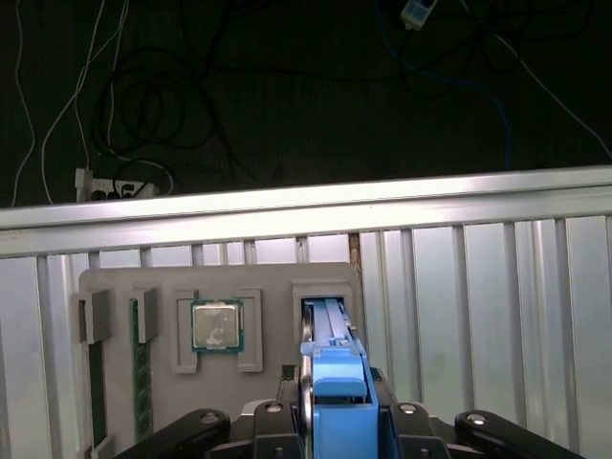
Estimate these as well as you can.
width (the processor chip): 3.5 cm.
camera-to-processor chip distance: 26.7 cm.
